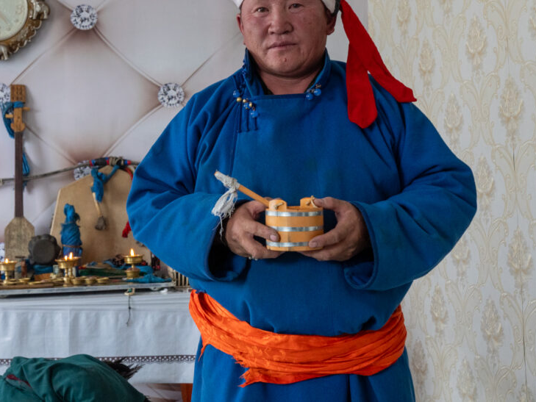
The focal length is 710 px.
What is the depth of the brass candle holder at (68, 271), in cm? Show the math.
Endpoints: (69, 252), (69, 285)
True size ~ 14.7 cm
Size in the image = 285 - 252 = 33 px
Distance from the camera = focal length * true size / size in the image = 710 * 14.7 / 33 = 316.3 cm
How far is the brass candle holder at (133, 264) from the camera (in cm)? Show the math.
Endpoints: (131, 248), (135, 278)
True size ~ 13.6 cm
Size in the image = sqrt((135 - 131)**2 + (278 - 248)**2) = 30 px
Distance from the camera = focal length * true size / size in the image = 710 * 13.6 / 30 = 321.9 cm
